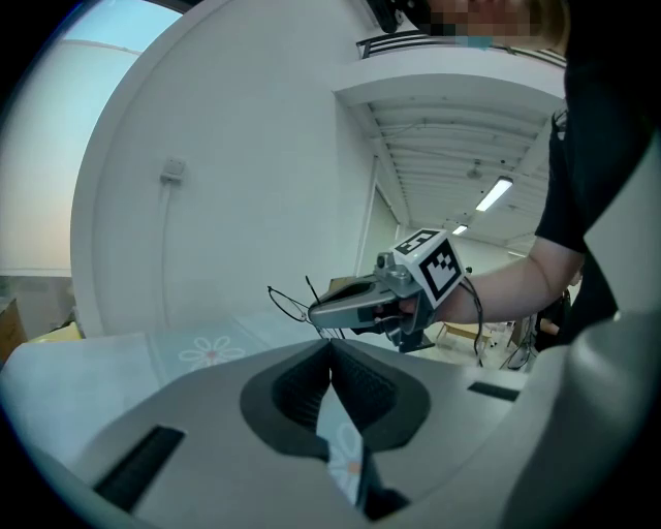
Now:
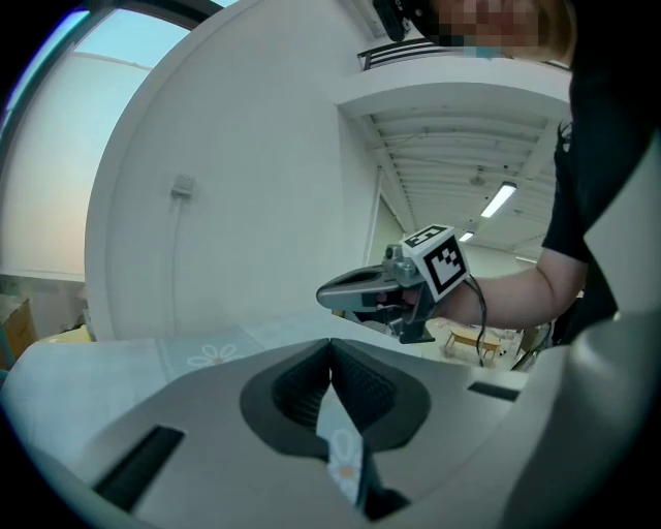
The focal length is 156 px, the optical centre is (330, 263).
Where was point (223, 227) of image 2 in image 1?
[215, 215]
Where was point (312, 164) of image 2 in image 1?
[308, 151]
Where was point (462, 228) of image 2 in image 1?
[456, 221]
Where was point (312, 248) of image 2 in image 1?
[307, 237]
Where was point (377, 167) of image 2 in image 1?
[373, 157]
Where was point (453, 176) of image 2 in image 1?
[450, 168]
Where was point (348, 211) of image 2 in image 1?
[344, 200]
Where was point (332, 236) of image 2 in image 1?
[327, 225]
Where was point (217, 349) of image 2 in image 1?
[210, 342]
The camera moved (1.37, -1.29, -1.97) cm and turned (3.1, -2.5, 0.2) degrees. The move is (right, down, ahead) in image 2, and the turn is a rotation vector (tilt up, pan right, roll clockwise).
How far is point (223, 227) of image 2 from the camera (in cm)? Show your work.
In image 1: (215, 215)
Lens distortion: too large to triangulate
Depth by eye ≈ 61.7 cm
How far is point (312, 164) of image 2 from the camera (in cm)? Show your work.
In image 1: (308, 151)
Lens distortion: too large to triangulate
Depth by eye ≈ 95.8 cm
